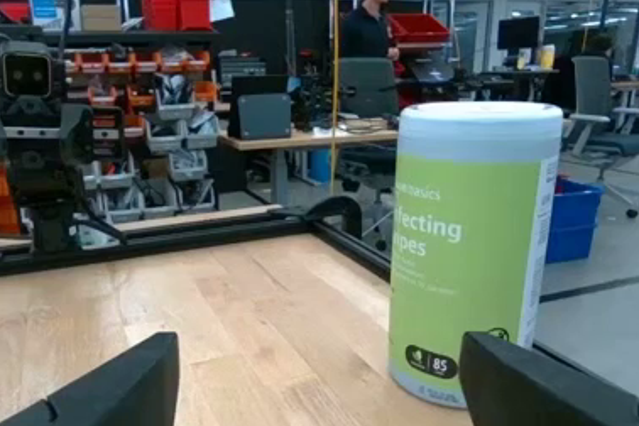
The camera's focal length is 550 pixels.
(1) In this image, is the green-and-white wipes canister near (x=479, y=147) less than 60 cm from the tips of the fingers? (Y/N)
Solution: Y
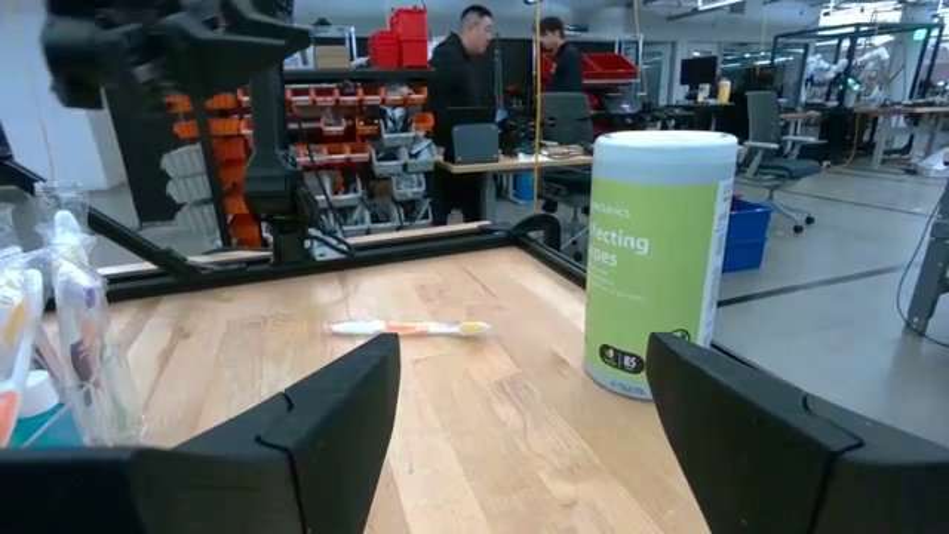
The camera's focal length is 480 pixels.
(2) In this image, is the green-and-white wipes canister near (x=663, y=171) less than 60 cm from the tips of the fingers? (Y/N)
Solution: Y
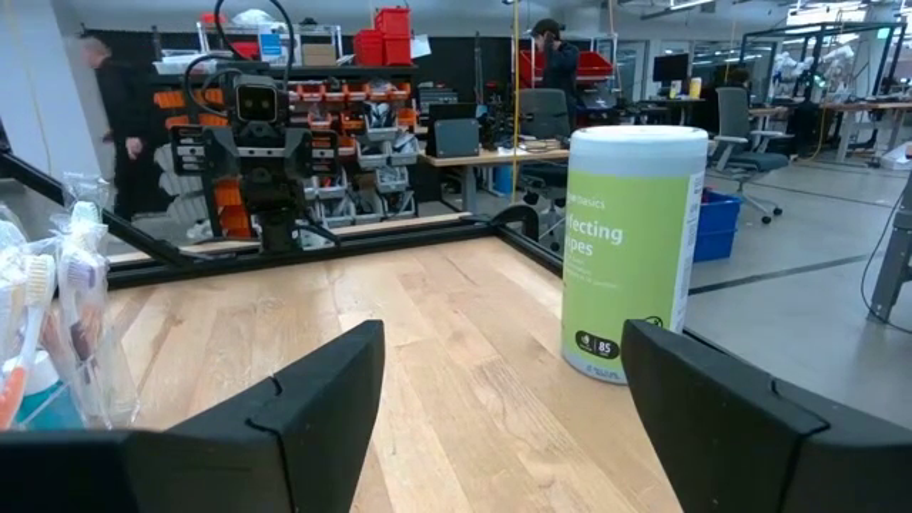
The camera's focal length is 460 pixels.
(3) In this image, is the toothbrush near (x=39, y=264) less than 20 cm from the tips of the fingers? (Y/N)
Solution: N
